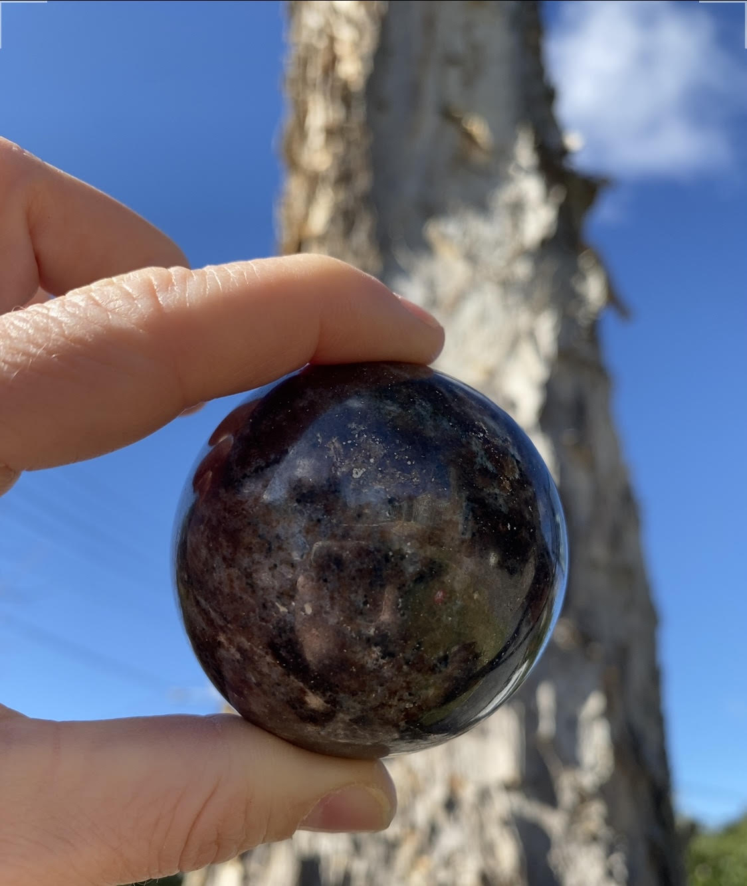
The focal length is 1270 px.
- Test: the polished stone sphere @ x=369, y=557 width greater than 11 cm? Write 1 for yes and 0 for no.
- 0
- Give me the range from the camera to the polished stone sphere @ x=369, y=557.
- 18.0 cm
